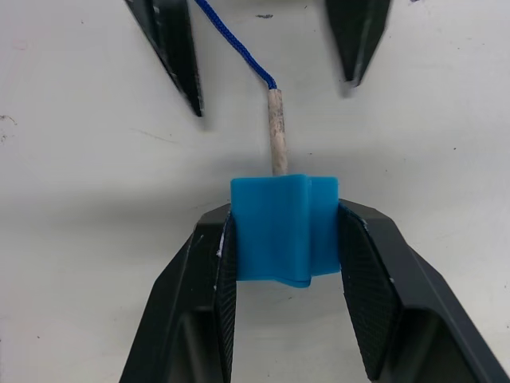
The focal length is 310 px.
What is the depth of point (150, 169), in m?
0.113
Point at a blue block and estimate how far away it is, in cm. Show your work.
Pixel: (284, 215)
Edge pixels: (284, 176), (285, 283)
Apparent span = √((285 − 284)² + (283 − 176)²) = 107 px
Physical span ≈ 3.0 cm
Distance from the camera = focal length × physical span / apparent span = 310 × 3.0 / 107 = 8.7 cm
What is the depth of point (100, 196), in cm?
11.2
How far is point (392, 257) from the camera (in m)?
0.065
